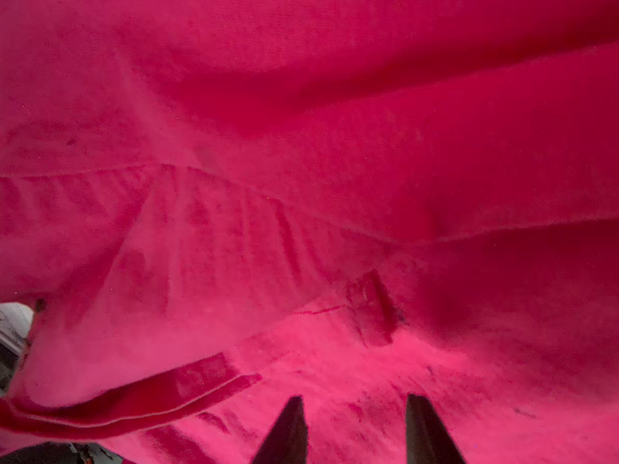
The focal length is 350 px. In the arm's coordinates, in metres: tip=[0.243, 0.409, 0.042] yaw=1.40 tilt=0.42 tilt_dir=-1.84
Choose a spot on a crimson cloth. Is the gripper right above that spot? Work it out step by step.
Crimson cloth: pixel (281, 84)
Spot straight below the gripper: (391, 351)
Offset right in the image: about -0.030 m
Offset up in the image: about 0.078 m
Image right, in the arm's axes = (cos(yaw), sin(yaw)) = (cos(1.40), sin(1.40)) = (0.170, 0.985)
Image up, in the arm's axes = (-sin(yaw), cos(yaw)) = (-0.985, 0.170)
Move = offset right * image right + offset up * image up = -0.030 * (0.170, 0.985) + 0.078 * (-0.985, 0.170) = (-0.082, -0.016) m
New position = tip + move = (0.243, 0.409) + (-0.082, -0.016) = (0.161, 0.393) m
Length of the move = sqrt((-0.082)^2 + (-0.016)^2) = 0.084 m
Lined up (within 0.02 m)? 0.084 >= 0.02, so no
